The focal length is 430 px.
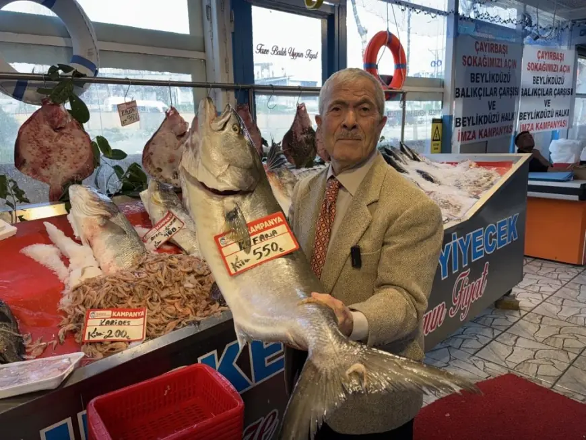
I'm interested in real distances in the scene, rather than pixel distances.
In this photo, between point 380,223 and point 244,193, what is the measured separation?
0.43 meters

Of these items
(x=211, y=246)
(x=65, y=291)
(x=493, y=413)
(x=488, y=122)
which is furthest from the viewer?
(x=488, y=122)

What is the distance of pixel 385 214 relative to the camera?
132cm

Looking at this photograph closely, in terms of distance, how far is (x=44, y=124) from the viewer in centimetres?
241

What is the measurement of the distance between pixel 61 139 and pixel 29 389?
61.4 inches

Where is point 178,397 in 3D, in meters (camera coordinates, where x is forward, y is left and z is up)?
(1.55, 0.41, -0.64)

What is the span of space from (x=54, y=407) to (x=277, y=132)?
13.8ft

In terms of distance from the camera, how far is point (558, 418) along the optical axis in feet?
8.91

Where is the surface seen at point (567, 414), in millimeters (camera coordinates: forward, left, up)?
(2740, -1741, -1235)

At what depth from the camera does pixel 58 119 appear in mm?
2438

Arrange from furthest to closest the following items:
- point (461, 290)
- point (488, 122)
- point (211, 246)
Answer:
point (488, 122) → point (461, 290) → point (211, 246)

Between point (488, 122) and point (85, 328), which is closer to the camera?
point (85, 328)

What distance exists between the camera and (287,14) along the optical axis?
190 inches

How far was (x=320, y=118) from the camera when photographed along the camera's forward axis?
4.75 feet

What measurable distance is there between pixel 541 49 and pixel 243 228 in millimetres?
9593

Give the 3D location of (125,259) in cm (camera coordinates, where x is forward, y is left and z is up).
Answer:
(220, 85, -20)

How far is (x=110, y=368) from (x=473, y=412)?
233 centimetres

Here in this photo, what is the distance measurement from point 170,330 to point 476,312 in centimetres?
293

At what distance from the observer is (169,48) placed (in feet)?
13.0

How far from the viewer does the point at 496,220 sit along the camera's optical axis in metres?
3.82

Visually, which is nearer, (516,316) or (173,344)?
(173,344)

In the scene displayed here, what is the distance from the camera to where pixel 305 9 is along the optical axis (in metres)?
4.91
